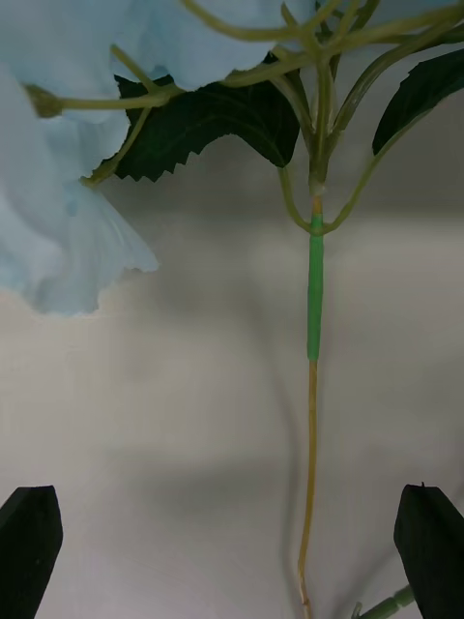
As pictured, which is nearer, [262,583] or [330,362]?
[330,362]

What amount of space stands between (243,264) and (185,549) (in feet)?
0.410

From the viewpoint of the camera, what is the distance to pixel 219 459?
149mm

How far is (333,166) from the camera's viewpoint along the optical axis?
12.1cm

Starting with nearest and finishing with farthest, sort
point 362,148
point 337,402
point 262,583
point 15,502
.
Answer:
point 15,502 < point 362,148 < point 337,402 < point 262,583

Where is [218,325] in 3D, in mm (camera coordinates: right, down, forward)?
(-4, 6, 134)

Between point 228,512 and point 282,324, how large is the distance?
0.084 m

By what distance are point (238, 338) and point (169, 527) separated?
8.9cm

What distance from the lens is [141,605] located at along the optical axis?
6.65 inches

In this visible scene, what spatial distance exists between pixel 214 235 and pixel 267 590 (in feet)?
0.522

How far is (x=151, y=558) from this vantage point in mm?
162

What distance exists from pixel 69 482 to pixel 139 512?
31mm

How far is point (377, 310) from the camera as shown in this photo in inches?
5.32

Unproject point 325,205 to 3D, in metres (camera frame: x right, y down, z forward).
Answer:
(0.031, -0.034, 0.125)

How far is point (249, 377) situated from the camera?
0.460 feet

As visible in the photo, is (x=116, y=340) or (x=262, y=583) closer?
(x=116, y=340)

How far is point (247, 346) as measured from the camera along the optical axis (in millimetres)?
137

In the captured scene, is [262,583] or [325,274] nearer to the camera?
[325,274]

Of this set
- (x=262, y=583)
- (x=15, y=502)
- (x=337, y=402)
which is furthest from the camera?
(x=262, y=583)

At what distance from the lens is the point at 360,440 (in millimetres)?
149

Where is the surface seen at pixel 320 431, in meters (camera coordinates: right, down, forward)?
(0.035, 0.048, 0.148)

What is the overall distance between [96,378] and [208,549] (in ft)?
0.297

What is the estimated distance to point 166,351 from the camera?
0.136 meters
